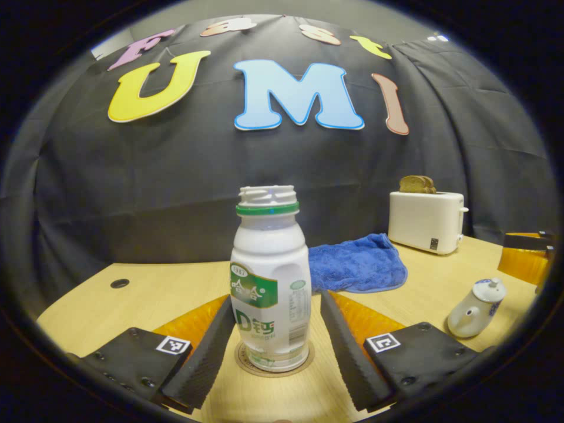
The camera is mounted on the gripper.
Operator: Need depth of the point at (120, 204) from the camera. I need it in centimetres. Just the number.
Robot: 36.8
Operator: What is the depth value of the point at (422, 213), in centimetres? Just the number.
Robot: 39.9
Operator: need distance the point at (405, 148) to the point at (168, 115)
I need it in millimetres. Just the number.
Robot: 796
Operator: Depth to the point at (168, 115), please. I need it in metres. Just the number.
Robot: 0.374
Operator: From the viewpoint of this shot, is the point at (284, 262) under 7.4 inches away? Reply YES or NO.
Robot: YES
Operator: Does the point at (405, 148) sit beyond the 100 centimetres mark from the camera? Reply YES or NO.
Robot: NO
